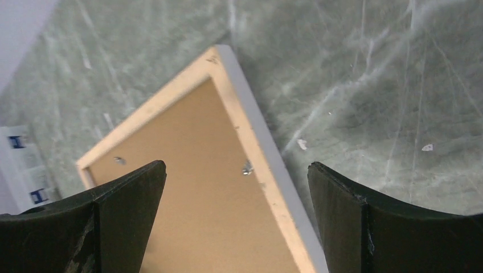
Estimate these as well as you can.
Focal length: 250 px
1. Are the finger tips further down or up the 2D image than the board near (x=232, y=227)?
Up.
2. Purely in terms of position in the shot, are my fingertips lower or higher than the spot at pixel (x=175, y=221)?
Higher.
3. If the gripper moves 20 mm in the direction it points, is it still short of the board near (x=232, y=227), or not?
No.
